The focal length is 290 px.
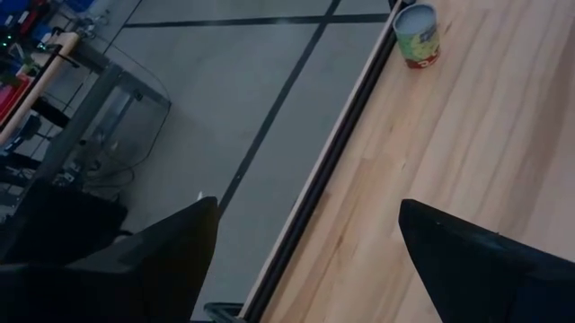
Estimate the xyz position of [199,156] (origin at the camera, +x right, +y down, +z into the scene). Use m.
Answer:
(-0.651, -0.055, 2.092)

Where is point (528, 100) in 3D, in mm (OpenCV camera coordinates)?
(339, -90, 407)

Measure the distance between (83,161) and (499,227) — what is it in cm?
290.3

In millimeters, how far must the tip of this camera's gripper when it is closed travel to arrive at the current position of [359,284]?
359

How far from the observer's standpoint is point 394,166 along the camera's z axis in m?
0.47

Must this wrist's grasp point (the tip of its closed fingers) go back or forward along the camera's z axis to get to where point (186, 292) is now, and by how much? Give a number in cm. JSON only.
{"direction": "back", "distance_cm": 3.0}

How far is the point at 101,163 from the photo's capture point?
2.71 metres

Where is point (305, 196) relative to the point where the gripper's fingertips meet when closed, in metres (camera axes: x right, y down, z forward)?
(0.019, 0.037, 0.401)

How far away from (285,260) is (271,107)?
1545mm

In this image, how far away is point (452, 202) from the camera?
0.40 m

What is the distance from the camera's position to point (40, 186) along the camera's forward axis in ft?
6.19

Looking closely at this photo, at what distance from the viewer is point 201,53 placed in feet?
8.89

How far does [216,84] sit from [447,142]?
86.26 inches

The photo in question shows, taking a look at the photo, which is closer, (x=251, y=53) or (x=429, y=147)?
(x=429, y=147)

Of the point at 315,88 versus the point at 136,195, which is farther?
the point at 136,195

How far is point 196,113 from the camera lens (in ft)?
7.67

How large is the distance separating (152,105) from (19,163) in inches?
51.69

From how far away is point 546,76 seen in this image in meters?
0.41

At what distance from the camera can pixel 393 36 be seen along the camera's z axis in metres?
0.56

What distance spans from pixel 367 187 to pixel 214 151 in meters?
1.70

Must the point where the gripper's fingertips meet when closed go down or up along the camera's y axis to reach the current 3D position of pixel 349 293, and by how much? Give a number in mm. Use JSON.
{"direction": "down", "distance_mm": 170}

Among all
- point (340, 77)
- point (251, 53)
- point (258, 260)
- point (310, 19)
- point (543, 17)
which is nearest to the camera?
point (543, 17)

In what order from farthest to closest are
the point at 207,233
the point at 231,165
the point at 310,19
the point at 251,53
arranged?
the point at 251,53 > the point at 310,19 > the point at 231,165 > the point at 207,233

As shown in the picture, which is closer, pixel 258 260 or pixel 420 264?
pixel 420 264

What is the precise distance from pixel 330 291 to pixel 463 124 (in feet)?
1.06

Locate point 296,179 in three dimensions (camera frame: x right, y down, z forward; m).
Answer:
(0.040, 0.085, 1.587)

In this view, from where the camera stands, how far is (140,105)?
283.8 cm
